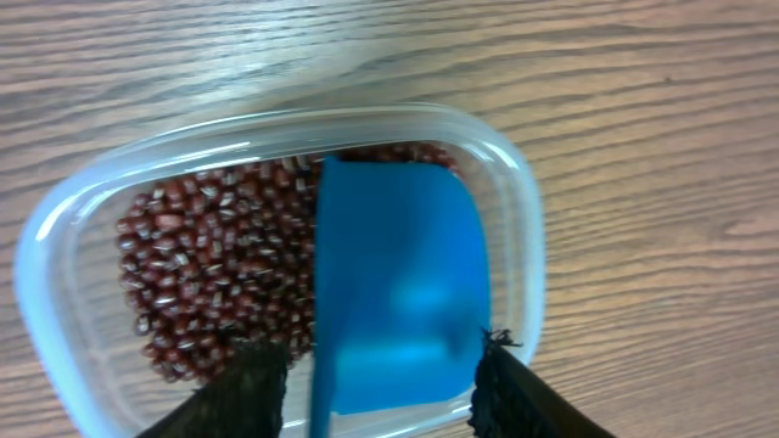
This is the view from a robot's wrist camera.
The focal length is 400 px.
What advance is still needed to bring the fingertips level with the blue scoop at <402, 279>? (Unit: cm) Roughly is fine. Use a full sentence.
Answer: The gripper's remaining advance to be level with the blue scoop at <402, 279> is 3cm.
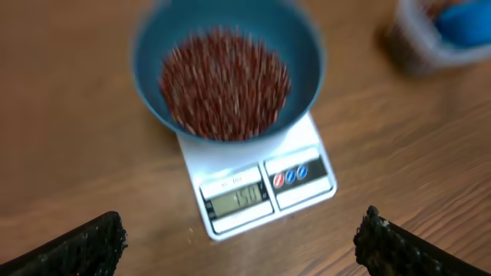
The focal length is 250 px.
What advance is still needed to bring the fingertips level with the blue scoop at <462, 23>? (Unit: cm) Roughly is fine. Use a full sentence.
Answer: The gripper's remaining advance to be level with the blue scoop at <462, 23> is 26cm.
